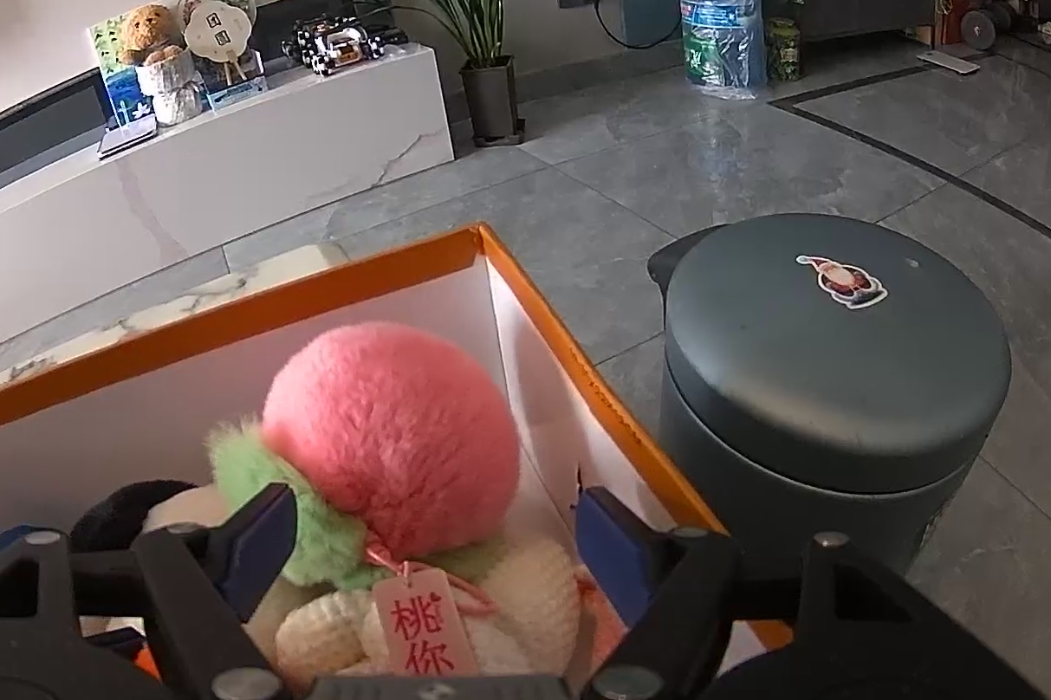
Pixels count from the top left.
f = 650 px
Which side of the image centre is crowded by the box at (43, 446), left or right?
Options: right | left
left
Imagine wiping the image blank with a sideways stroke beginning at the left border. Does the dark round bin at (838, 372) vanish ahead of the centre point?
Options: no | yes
no
